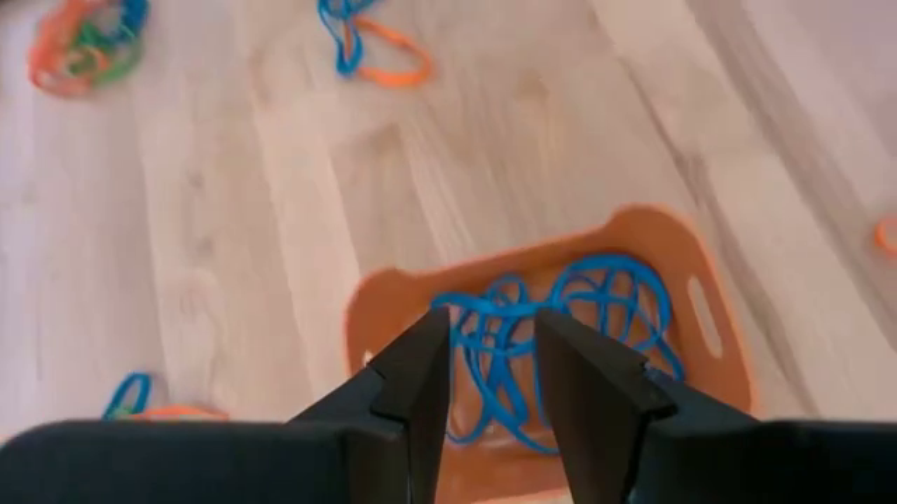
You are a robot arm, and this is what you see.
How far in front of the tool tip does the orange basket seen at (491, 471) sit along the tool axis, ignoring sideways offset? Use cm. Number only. 6.0
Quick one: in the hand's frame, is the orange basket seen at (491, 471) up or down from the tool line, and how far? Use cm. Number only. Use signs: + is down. 10.3
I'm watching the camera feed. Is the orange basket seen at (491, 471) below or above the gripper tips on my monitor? below
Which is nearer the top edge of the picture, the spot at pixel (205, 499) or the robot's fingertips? the robot's fingertips
